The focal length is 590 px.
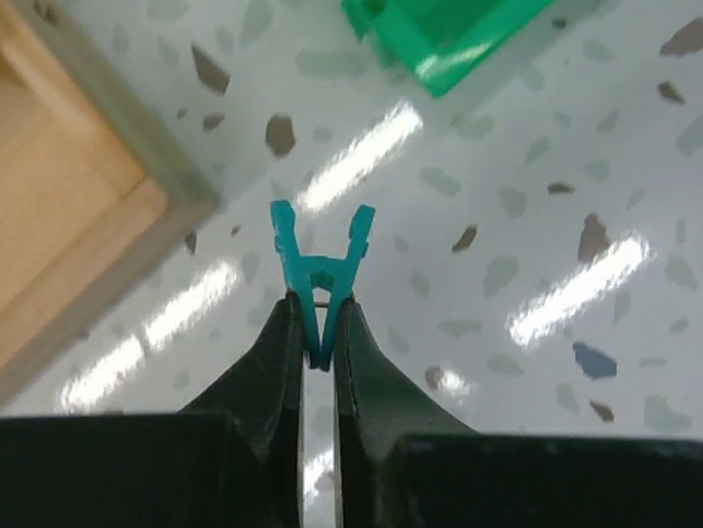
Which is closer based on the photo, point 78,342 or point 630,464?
point 630,464

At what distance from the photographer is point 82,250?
232 millimetres

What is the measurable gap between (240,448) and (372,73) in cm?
23.8

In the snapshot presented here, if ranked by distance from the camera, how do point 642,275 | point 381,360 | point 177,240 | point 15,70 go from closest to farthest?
point 381,360, point 15,70, point 642,275, point 177,240

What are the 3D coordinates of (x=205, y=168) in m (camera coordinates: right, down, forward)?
(-0.069, -0.045, 0.274)

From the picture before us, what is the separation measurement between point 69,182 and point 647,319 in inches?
10.80

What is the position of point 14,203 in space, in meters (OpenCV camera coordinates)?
(-0.169, -0.030, 0.283)

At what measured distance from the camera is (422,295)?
0.885ft

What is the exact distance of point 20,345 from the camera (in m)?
0.243

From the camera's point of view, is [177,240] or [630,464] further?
[177,240]

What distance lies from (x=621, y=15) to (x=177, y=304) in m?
0.237

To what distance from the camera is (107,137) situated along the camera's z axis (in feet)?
0.731

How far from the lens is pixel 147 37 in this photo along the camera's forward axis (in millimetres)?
268

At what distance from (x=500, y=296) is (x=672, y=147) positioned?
3.71 inches

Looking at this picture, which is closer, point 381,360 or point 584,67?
point 381,360

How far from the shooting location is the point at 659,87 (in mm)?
244

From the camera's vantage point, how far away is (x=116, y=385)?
29.7 cm

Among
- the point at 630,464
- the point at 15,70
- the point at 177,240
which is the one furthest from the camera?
the point at 177,240

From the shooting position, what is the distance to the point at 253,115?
0.877 feet

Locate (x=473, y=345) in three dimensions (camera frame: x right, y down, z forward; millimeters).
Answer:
(55, 37, 270)

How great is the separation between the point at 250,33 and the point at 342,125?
60mm

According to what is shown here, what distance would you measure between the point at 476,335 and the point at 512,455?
24.2cm

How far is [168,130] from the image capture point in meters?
0.273
